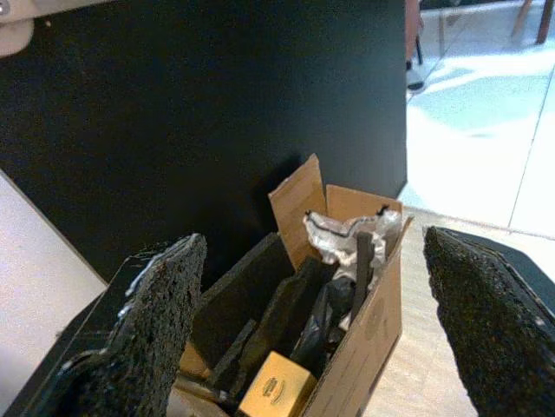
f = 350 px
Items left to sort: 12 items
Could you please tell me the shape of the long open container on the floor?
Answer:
Long and rectangular
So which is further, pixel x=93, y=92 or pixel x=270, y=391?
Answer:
pixel x=270, y=391
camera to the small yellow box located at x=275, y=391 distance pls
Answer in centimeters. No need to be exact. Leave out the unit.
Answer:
51
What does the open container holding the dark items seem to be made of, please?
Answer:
Brown cardboard
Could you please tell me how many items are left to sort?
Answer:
There are 12 items left to sort.
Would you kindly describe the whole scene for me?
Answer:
A long open carton sits on a pale floor beside a large dark panel, holding several dark items, some crumpled whitish material and a small yellow box. Two dark, rough-textured gripper fingers reach in from the lower left and right. A brightly lit tiled floor can be seen at the upper right.
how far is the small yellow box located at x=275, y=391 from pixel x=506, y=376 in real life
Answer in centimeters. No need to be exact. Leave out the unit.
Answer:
51
